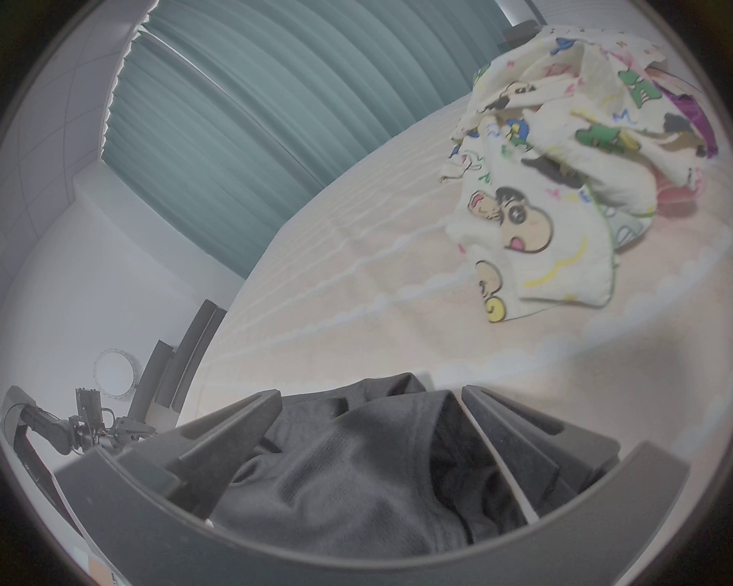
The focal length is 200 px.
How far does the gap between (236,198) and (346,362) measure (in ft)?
6.181

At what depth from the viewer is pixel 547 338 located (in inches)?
3.22

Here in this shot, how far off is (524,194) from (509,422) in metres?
0.115

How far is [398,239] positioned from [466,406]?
188 mm

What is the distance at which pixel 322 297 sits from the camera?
26.7cm

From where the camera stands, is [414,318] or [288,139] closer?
[414,318]

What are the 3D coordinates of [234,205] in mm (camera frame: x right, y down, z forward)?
(-1176, -789, 1474)

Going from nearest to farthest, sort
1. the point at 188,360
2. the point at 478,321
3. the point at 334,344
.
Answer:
the point at 478,321 < the point at 334,344 < the point at 188,360

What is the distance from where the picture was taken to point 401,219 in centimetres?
25.2

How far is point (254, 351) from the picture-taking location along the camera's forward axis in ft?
1.053

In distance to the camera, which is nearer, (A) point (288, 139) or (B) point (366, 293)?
(B) point (366, 293)

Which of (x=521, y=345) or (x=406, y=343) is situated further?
(x=406, y=343)

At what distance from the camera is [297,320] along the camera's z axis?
0.275 meters

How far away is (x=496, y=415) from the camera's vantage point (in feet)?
0.202

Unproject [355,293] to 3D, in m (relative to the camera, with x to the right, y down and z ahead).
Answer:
(-0.012, 0.000, 0.222)

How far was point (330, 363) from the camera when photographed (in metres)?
0.183

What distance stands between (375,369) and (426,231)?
0.150 metres

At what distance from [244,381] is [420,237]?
345mm

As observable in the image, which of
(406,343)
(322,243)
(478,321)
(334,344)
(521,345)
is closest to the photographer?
(521,345)

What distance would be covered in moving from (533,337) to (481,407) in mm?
52

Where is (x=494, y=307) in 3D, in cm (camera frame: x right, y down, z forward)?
(7.8, 0.8, 10.7)

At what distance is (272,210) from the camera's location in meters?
1.523

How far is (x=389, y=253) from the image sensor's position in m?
0.224
